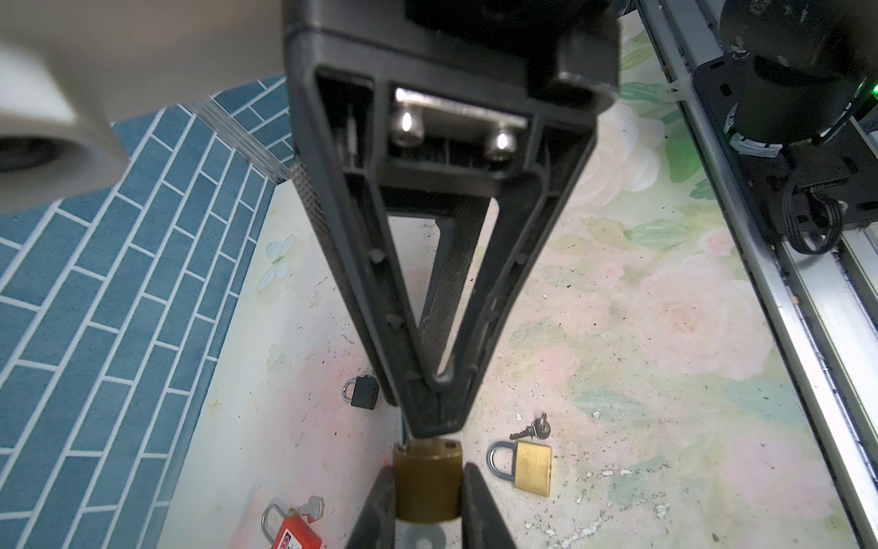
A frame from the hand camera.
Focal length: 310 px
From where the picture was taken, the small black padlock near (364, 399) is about 36 cm away.
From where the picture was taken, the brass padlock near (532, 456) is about 26 cm away.
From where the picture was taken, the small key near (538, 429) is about 27 cm away.
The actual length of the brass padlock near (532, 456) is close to 6 cm.
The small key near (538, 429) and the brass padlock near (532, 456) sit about 2 cm from each other.
